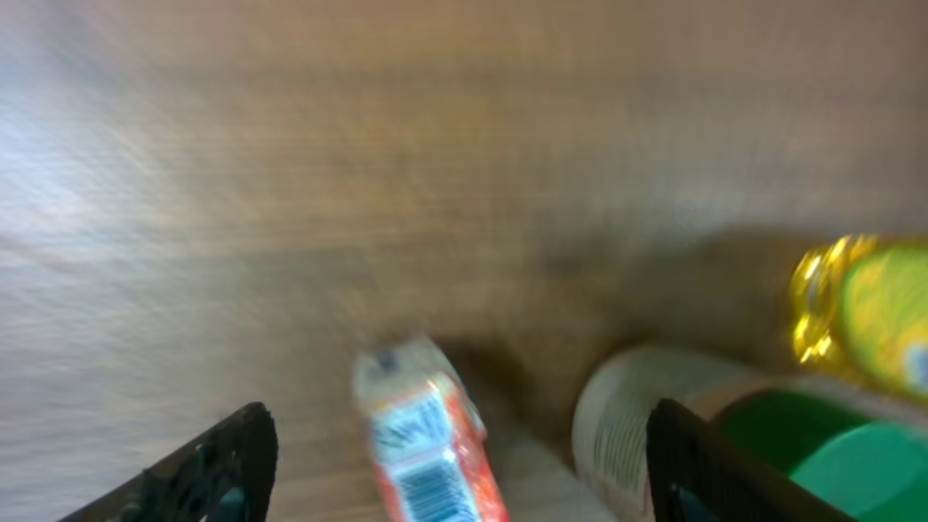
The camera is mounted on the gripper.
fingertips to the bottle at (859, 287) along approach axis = 77 mm
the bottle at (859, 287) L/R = right
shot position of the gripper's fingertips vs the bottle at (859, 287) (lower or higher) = lower
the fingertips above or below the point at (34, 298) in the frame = below
